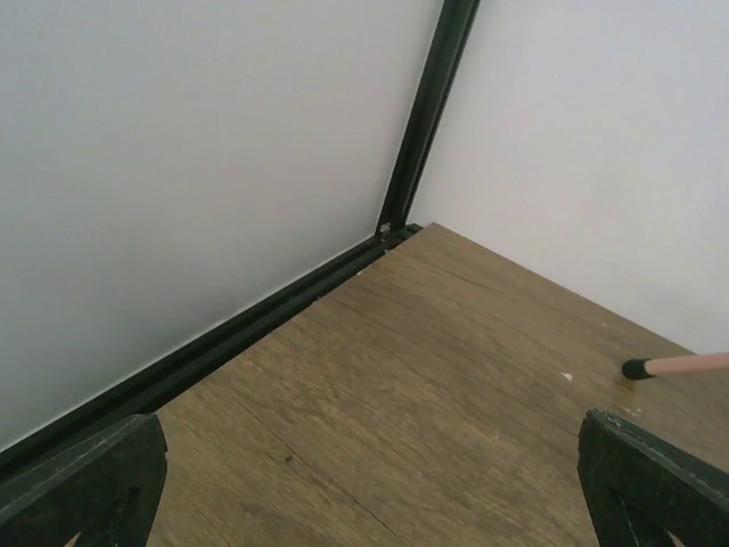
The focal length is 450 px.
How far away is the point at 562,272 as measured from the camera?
53.1 cm

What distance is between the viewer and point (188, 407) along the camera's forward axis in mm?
274

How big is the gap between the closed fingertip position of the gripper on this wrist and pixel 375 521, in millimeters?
179

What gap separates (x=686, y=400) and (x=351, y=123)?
406 millimetres

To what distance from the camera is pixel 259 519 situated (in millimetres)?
230

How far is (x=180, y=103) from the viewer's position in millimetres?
260

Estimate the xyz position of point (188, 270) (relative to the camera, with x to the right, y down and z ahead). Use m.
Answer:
(-0.136, -0.005, 0.336)

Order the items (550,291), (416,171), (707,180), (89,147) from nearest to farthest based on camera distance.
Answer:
(89,147) → (707,180) → (550,291) → (416,171)

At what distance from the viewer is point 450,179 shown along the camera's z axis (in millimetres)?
563

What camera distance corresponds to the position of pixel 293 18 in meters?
0.301

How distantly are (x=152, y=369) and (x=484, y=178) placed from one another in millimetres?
413

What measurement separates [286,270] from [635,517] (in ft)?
1.338

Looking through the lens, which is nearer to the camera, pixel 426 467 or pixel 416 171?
pixel 426 467

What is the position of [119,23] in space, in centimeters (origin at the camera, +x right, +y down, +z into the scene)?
(-12.0, -12.1, 21.1)

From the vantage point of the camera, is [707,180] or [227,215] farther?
[707,180]

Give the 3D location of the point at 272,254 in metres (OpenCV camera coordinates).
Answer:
(-0.091, -0.022, 0.423)

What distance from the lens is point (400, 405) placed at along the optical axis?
1.045ft

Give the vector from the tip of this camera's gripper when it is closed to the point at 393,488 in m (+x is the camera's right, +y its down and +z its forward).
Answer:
(0.014, 0.091, 0.169)

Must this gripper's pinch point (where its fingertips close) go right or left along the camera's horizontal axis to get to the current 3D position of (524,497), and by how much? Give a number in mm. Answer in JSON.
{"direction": "right", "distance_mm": 98}

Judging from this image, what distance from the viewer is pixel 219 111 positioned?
0.940ft

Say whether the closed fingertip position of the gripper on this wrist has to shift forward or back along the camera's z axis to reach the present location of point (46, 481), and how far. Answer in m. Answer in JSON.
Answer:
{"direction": "back", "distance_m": 0.031}

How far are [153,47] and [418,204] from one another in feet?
1.349

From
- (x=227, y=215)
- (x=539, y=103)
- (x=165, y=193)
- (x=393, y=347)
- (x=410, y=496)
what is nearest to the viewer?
(x=410, y=496)

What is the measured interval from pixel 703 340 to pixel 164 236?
21.21 inches

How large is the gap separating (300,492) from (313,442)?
34mm

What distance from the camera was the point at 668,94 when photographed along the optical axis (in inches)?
16.40

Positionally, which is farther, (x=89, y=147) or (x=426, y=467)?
(x=426, y=467)
